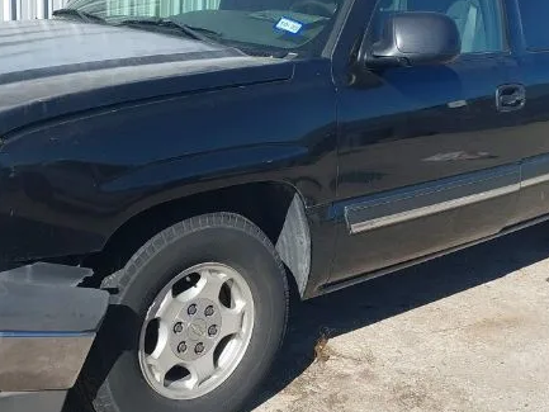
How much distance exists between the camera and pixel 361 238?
3.72m

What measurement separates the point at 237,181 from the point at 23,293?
2.73ft

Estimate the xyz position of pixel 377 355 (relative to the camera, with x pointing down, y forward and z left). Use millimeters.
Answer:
(671, 4233, -459)

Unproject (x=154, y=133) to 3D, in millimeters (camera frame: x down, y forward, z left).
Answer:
(-225, 2883, 375)

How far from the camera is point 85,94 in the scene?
9.15ft

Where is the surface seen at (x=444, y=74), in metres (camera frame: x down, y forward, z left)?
(-0.55, 3.94, -0.71)

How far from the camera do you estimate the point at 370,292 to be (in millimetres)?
5024

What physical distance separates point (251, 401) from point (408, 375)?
76 cm

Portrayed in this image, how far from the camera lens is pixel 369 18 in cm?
363

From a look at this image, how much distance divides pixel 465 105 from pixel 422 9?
464 millimetres

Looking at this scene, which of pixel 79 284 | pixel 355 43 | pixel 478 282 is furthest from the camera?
pixel 478 282

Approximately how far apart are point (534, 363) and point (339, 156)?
152cm

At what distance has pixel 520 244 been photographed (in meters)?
6.21

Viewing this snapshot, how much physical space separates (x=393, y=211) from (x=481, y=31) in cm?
106

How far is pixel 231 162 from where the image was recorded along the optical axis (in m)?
3.08

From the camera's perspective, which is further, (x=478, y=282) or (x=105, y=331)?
(x=478, y=282)

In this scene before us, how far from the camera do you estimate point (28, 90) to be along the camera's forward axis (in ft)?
9.18

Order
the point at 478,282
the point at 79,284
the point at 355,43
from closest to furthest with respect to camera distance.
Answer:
the point at 79,284 → the point at 355,43 → the point at 478,282

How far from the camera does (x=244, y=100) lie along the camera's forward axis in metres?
3.15

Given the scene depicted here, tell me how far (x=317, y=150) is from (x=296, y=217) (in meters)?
0.27

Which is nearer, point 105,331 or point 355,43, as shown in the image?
point 105,331

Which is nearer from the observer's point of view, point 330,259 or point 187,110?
point 187,110

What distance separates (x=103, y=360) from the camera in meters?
2.97
